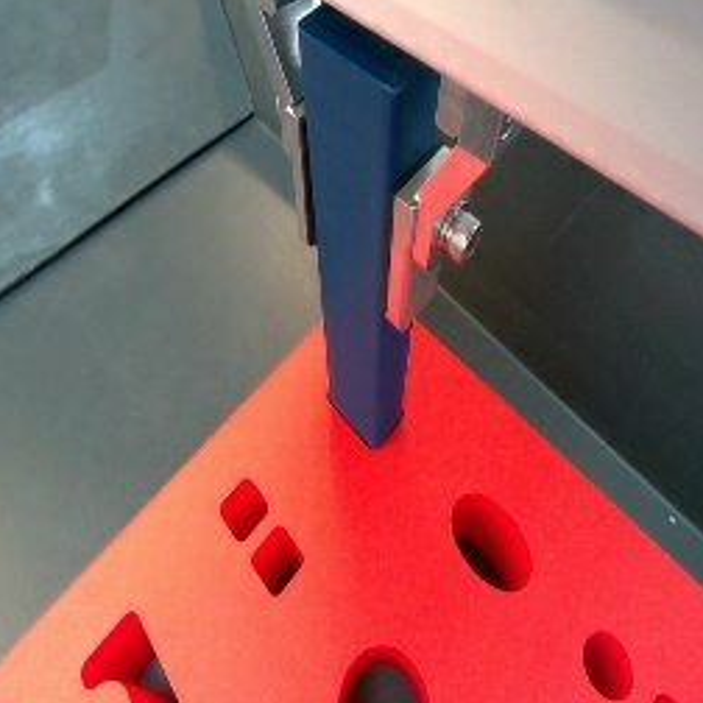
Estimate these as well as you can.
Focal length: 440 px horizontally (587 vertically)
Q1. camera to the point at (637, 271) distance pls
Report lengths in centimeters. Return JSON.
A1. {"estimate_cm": 21.9}

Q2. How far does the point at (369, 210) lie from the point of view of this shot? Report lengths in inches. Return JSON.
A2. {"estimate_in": 4.8}

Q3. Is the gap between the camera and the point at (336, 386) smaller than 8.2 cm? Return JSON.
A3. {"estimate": false}

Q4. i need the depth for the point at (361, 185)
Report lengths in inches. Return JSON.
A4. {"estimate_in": 4.7}

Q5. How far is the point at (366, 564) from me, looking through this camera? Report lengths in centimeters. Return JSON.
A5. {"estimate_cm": 18.7}

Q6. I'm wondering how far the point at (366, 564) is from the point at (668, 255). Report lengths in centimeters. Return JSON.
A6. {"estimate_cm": 17.8}

